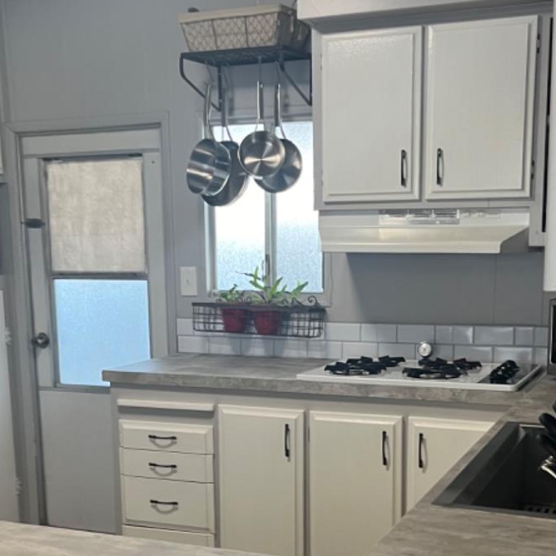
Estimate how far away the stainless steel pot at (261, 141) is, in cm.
366.0
